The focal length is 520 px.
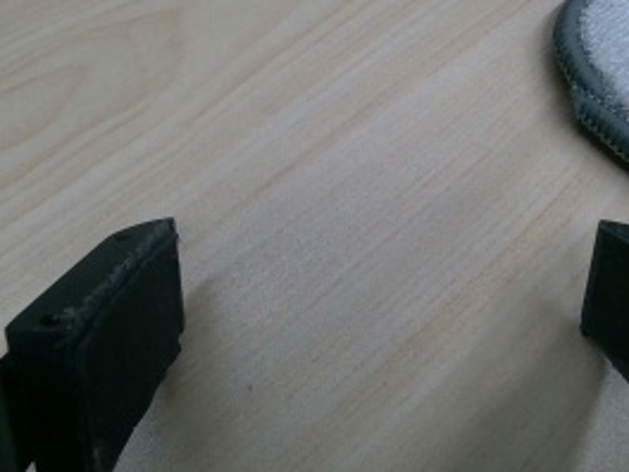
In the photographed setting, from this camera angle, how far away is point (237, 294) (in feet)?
0.36

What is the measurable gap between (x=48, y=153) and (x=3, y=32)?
1.86 inches

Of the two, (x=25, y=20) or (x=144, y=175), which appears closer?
(x=144, y=175)

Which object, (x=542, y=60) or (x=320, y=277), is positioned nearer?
(x=320, y=277)

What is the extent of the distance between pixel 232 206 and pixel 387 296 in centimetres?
4.0

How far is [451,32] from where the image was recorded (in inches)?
5.47

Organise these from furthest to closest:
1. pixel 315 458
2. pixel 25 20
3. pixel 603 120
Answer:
1. pixel 25 20
2. pixel 603 120
3. pixel 315 458

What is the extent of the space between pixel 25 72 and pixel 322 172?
85mm

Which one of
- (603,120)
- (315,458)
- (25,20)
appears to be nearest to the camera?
(315,458)

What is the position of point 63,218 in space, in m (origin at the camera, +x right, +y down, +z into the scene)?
(-0.056, -0.004, 0.118)

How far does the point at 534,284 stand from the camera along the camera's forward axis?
0.11 meters

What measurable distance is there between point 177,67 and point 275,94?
2.8 cm

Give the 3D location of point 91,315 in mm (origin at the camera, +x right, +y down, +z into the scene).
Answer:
(-27, 10, 66)

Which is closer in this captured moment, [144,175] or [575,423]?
[575,423]

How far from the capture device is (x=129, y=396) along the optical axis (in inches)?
2.89

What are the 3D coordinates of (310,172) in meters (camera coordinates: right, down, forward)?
(-0.001, -0.015, 0.121)

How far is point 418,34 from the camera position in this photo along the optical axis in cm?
13.9

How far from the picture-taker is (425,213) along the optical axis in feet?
0.38

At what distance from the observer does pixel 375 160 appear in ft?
0.40

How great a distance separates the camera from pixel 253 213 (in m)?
0.12

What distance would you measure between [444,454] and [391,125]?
0.244 feet

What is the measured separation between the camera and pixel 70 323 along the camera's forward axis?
0.203 feet
